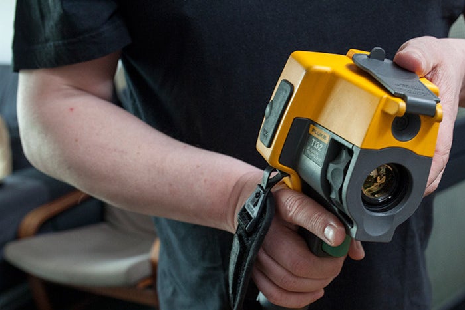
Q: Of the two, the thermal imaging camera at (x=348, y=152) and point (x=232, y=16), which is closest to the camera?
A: The thermal imaging camera at (x=348, y=152)
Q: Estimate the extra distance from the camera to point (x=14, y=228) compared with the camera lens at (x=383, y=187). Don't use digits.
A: One hundred ninety centimetres
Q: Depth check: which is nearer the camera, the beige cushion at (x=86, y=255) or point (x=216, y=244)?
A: Point (x=216, y=244)
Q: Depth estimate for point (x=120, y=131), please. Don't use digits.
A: Eighty-eight centimetres
